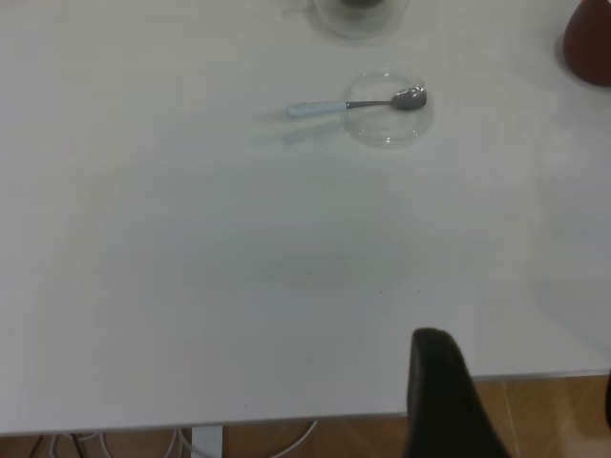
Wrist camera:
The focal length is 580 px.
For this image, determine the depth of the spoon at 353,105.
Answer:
56.2 cm.
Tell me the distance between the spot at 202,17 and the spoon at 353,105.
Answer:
19.0 cm.
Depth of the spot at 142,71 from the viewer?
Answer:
58.2 cm.
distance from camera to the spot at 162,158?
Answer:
53.9 cm.
